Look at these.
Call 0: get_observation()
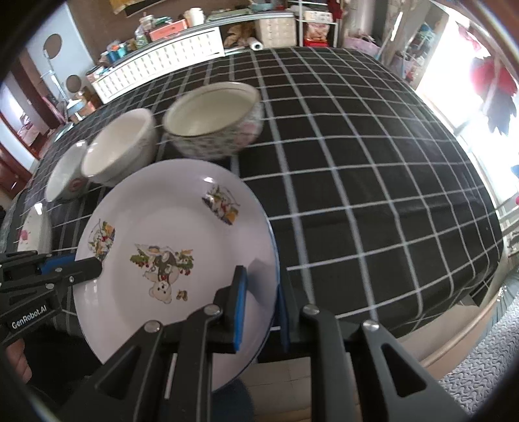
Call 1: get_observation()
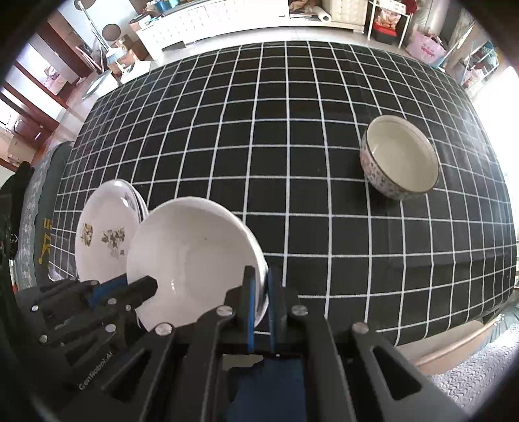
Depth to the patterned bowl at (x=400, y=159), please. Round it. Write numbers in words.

seventeen centimetres

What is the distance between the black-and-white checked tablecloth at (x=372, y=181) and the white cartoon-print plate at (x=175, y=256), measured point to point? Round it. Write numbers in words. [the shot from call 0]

nineteen centimetres

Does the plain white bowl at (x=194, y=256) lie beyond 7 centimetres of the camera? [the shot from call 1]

yes

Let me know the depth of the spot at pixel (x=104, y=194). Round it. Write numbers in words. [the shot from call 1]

twenty-three centimetres

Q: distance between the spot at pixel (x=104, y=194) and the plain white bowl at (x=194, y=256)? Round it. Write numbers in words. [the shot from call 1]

twenty-one centimetres

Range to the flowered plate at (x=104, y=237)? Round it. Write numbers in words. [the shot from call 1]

twenty-four centimetres

